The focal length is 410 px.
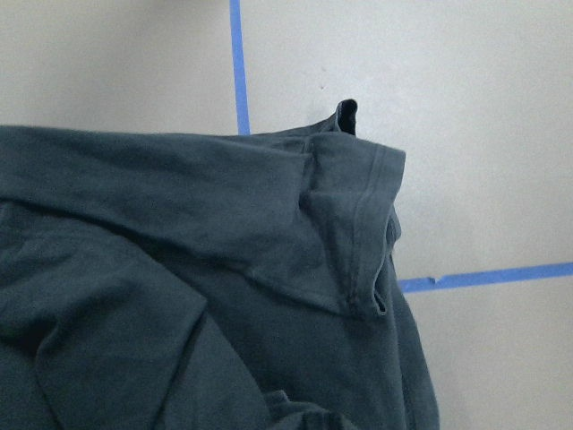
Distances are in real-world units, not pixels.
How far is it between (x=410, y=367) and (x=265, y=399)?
0.323ft

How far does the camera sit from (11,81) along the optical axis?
37.4 centimetres

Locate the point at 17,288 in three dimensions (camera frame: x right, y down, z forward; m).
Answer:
(-0.175, 0.049, 0.268)

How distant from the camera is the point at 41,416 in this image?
245 millimetres

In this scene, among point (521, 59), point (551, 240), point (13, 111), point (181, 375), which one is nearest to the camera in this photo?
point (181, 375)

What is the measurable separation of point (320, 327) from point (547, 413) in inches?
6.36

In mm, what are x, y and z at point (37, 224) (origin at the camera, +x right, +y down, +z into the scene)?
(-173, 7, 285)

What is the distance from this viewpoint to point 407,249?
31.8 centimetres

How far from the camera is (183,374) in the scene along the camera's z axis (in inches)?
9.77

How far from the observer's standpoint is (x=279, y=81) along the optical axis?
0.380 m

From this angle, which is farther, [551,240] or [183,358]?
[551,240]

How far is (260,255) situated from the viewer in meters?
0.286

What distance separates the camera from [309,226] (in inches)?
11.38

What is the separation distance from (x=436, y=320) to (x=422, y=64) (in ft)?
0.787

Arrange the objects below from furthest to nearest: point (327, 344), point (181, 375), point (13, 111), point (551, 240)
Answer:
point (13, 111) → point (551, 240) → point (327, 344) → point (181, 375)

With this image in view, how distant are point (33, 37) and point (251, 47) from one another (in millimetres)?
209

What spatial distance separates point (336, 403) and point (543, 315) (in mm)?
167

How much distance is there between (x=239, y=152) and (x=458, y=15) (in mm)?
289

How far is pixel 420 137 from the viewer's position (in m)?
0.360

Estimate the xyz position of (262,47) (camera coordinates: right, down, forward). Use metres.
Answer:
(-0.024, -0.158, 0.396)

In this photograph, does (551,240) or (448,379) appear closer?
(448,379)

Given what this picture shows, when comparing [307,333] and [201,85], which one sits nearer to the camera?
[307,333]

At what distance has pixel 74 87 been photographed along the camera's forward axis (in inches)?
14.64
